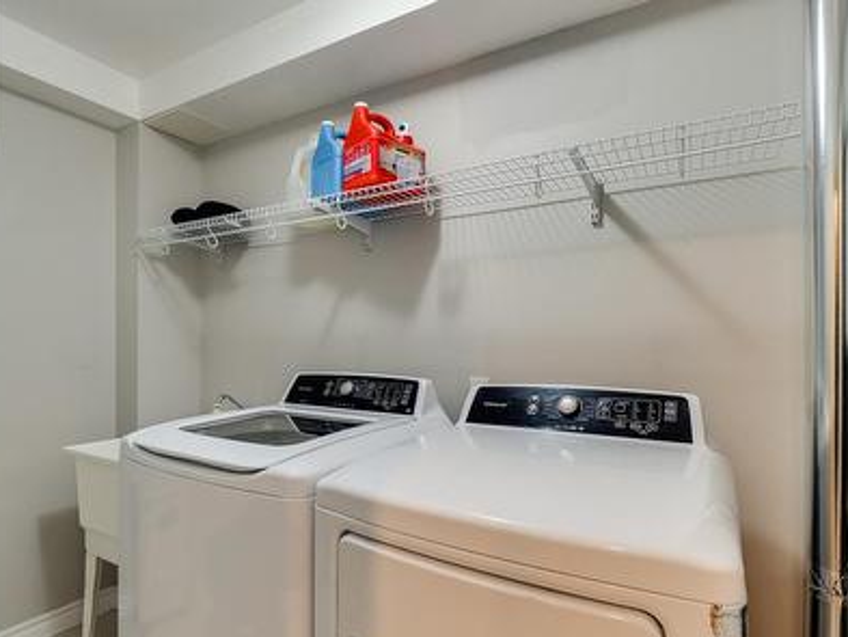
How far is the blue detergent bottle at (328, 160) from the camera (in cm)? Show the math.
Opposite edges: (327, 121), (325, 198)
Actual size ≈ 27.1 cm
Size in pixels = √((327 − 325)² + (198 − 121)²) = 77 px
Focal length ≈ 490 px
Depth = focal length × actual size / size in pixels = 490 × 27.1 / 77 = 172.5 cm
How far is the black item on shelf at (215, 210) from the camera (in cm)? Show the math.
Opposite edges: (197, 215), (240, 208)
Actual size ≈ 20.1 cm
Size in pixels = √((240 − 197)² + (215 − 208)²) = 44 px
Depth = focal length × actual size / size in pixels = 490 × 20.1 / 44 = 223.8 cm
